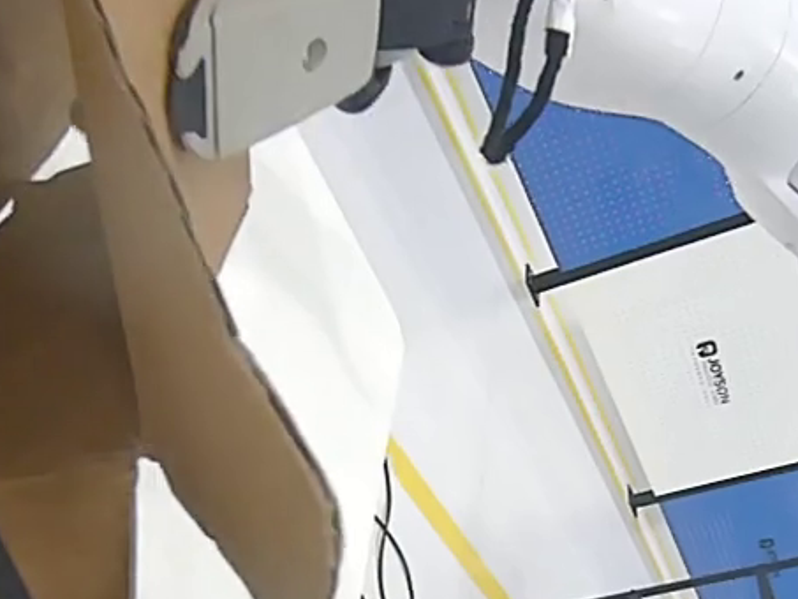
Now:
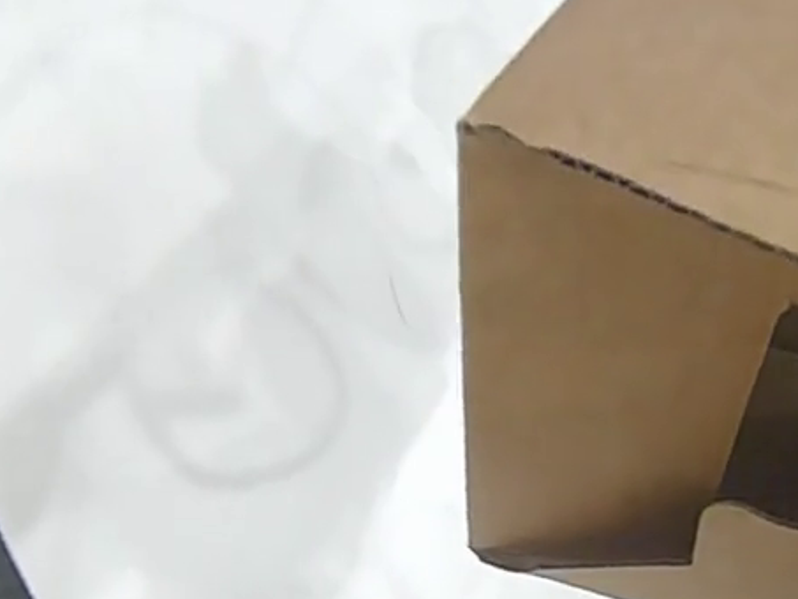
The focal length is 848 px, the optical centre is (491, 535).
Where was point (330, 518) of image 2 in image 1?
out of view
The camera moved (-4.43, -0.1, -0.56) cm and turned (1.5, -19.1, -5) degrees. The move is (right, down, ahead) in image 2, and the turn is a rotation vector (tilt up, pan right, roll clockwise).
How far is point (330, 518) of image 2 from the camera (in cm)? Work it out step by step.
Same point in image 1: out of view, so can't triangulate
Estimated depth ~ 29.4 cm
